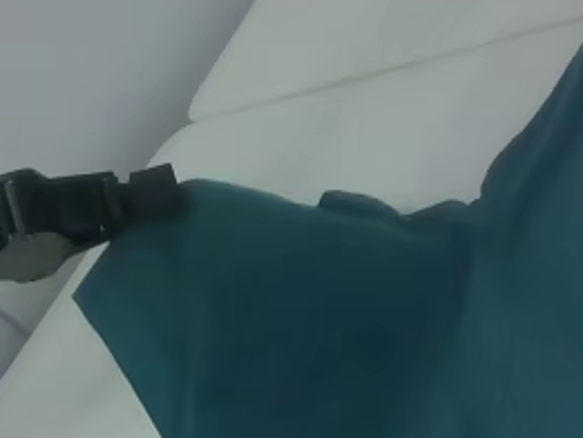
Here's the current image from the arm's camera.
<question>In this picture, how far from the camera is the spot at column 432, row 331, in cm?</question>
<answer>The depth is 52.4 cm.</answer>
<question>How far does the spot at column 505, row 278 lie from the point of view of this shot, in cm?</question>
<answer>Roughly 51.5 cm.</answer>
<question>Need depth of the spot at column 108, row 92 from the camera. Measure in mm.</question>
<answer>The depth is 972 mm.</answer>
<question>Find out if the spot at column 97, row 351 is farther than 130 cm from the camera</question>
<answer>No.</answer>
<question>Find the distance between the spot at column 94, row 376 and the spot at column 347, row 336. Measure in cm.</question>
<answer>~28.1 cm</answer>
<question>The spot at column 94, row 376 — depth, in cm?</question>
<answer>I'd estimate 77.0 cm.</answer>
